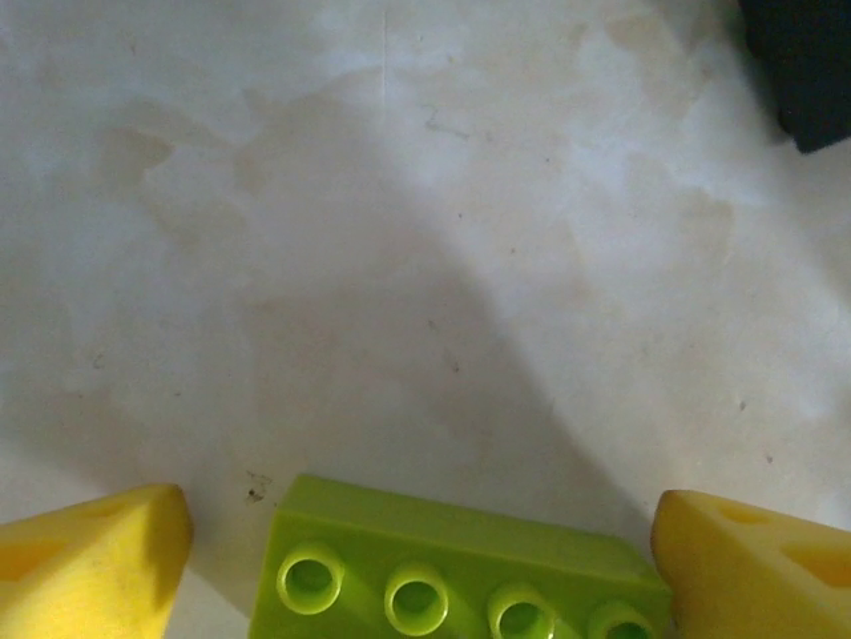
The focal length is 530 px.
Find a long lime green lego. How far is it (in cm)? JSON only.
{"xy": [364, 562], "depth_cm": 7.9}
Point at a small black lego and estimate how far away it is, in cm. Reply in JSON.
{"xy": [799, 39], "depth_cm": 8.6}
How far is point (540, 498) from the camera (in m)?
0.099
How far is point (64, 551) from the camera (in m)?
0.067
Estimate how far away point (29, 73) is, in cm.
9.6
